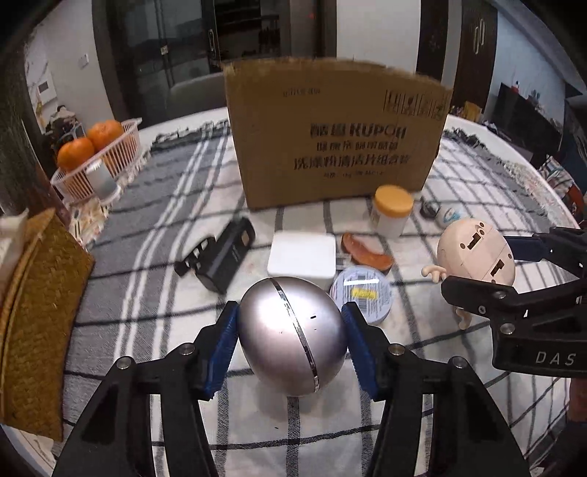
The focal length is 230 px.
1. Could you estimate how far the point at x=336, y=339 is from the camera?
The point at x=336, y=339 sits about 9.6 cm away.
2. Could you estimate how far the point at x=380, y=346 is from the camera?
The point at x=380, y=346 sits about 7.7 cm away.
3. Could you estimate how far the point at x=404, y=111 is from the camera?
The point at x=404, y=111 sits about 17.0 cm away.
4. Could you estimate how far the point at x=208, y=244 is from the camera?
The point at x=208, y=244 sits about 19.1 cm away.
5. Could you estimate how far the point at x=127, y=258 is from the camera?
The point at x=127, y=258 sits about 21.3 cm away.
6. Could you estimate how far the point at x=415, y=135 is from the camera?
The point at x=415, y=135 sits about 19.3 cm away.
